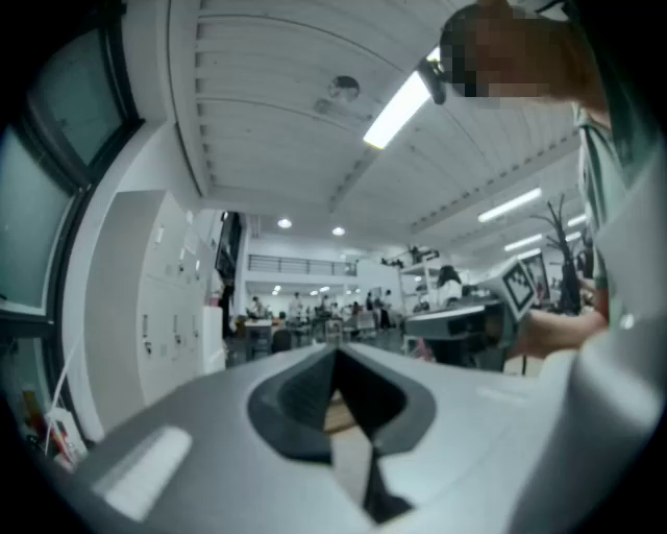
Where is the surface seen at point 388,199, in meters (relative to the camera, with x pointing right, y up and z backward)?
(0.862, 1.107, -2.367)

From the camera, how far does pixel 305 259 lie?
5.173m

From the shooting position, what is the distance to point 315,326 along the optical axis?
423.4cm

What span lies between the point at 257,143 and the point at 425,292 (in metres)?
3.165

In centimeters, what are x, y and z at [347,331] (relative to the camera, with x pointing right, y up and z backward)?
(29.6, -153.3, -361.5)

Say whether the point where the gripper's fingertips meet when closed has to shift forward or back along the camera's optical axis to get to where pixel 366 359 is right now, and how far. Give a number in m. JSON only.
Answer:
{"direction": "back", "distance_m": 0.027}

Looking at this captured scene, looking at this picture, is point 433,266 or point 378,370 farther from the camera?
point 433,266

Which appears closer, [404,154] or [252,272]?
[404,154]

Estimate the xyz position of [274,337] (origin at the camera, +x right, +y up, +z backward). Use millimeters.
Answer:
(-970, -1119, -2299)

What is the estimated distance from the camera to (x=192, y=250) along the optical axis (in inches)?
36.60

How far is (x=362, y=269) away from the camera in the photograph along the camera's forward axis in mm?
4975

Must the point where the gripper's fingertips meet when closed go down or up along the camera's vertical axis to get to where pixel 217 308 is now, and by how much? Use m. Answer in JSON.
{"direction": "down", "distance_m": 0.390}

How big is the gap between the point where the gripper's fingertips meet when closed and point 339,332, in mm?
3736

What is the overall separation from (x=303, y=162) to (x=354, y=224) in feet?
4.372

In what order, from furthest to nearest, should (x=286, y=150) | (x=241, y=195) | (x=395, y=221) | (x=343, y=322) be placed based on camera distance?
(x=343, y=322) > (x=395, y=221) > (x=241, y=195) > (x=286, y=150)

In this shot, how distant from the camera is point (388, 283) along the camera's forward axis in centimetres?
479.2

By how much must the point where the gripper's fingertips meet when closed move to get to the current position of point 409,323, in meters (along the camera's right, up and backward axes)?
(0.085, -0.018, -0.071)

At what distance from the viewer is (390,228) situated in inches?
118.10

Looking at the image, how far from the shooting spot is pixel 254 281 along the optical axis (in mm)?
4580

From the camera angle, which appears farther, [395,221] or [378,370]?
[395,221]

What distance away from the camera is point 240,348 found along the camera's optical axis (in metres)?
2.615

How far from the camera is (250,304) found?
14.917 feet

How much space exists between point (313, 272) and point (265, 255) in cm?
167.2

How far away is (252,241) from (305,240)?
70.96 inches

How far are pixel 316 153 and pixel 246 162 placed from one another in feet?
2.724

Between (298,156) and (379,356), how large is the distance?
200.9 centimetres

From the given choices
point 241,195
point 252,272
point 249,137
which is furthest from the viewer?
point 252,272
